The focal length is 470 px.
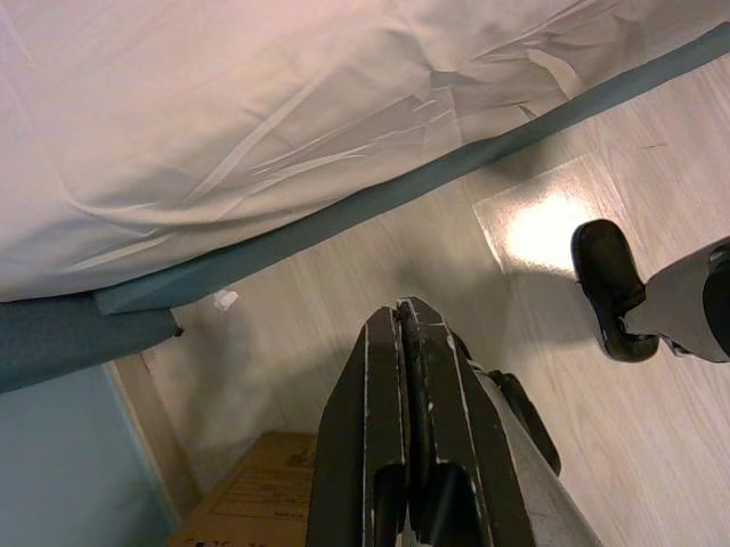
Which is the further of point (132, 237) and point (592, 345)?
point (592, 345)

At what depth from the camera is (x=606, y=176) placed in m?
0.630

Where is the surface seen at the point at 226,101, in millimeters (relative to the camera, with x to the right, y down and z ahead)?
(-87, -104, 285)

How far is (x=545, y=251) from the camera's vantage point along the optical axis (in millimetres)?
646

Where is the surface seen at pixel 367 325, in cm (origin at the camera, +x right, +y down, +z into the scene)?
(0.0, 1.1, 9.2)

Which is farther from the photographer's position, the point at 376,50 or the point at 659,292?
the point at 659,292

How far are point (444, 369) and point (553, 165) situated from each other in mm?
628

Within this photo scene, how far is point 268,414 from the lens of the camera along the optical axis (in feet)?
2.420

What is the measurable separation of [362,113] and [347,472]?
0.896ft

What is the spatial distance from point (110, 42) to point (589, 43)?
1.078 feet

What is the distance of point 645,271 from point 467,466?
0.677 m

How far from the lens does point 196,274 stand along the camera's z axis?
529 mm

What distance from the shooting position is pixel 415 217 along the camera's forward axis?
660mm

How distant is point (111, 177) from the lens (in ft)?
1.019

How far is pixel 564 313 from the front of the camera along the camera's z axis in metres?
0.648

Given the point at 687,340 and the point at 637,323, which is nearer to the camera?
the point at 687,340

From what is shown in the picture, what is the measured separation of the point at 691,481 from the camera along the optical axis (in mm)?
636

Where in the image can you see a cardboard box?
[257, 495]
